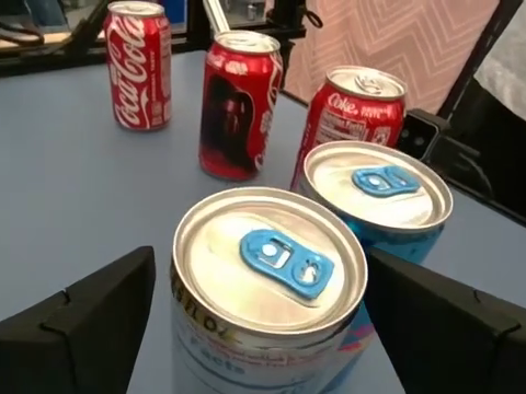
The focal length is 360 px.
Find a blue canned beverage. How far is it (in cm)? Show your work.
Location: (381, 190)
Edges: (304, 161), (442, 229)
Size in the image = sqrt((442 - 304)**2 + (229 - 161)**2) = 154 px
Real size ~ 5.6 cm
Depth = focal length * real size / size in the image = 360 * 5.6 / 154 = 13.1 cm
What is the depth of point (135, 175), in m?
0.362
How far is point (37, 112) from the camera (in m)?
0.449
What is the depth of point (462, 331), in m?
0.065
